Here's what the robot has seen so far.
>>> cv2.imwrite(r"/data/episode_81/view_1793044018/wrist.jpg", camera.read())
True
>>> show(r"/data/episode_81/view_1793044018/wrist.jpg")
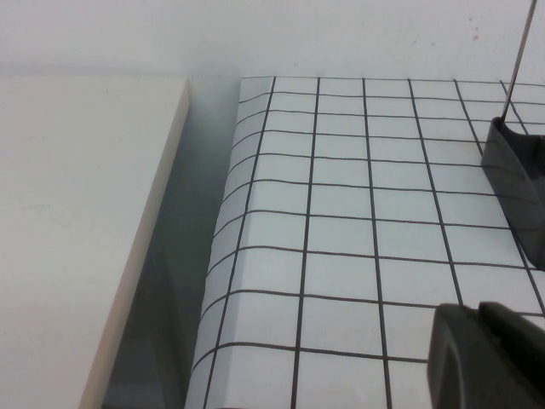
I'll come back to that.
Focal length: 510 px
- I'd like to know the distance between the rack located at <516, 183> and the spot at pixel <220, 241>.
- 21.0 cm
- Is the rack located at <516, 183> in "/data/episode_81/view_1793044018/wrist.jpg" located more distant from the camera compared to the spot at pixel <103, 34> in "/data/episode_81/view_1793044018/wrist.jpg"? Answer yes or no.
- No
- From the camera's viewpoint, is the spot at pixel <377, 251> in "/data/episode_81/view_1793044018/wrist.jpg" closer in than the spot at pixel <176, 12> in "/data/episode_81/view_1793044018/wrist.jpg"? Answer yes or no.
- Yes
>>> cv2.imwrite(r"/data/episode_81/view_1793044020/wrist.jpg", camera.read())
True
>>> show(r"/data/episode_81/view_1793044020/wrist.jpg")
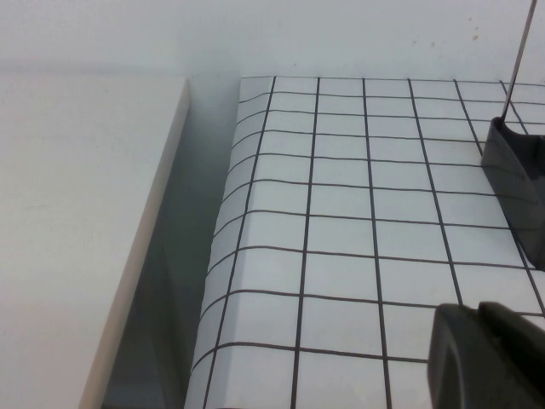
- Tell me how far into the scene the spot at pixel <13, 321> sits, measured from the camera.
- 30.2 cm
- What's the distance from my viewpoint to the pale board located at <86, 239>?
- 35.8 cm
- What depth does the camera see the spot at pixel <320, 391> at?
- 26.3 cm
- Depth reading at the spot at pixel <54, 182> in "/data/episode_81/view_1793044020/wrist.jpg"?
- 41.2 cm
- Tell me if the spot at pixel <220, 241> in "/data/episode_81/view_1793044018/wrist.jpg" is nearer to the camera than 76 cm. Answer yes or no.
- Yes
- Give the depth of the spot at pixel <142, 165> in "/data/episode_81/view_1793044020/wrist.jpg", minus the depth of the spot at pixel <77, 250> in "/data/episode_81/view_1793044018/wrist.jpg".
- 8.2 cm
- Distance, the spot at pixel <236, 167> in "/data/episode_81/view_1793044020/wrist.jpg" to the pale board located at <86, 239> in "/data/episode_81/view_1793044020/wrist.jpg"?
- 13.7 cm
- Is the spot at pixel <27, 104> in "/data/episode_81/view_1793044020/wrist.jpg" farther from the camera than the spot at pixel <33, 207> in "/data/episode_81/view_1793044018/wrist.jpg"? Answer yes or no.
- Yes
